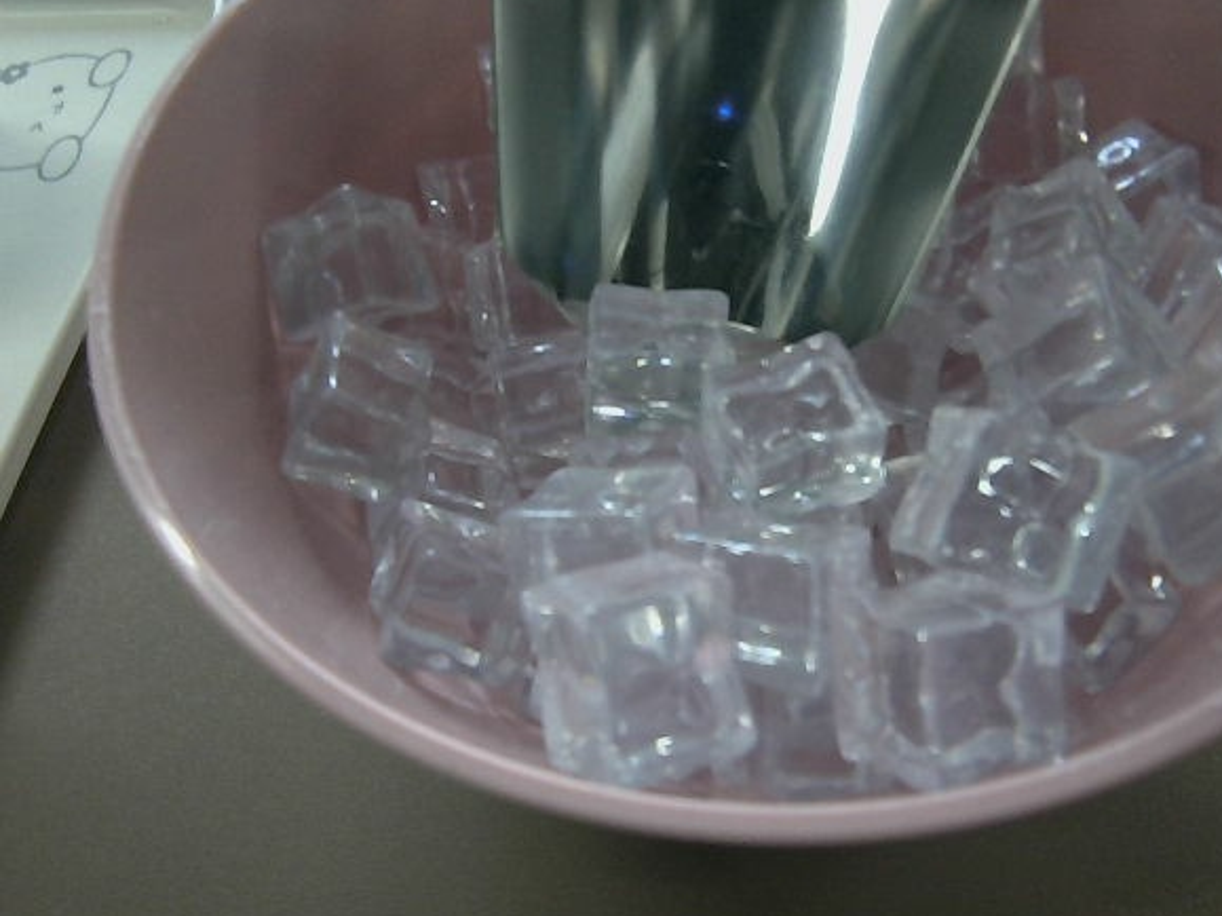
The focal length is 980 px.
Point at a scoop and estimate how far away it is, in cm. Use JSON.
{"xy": [748, 123], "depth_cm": 12.1}
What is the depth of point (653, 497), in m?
0.12
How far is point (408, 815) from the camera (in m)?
0.19
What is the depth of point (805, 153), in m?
0.12
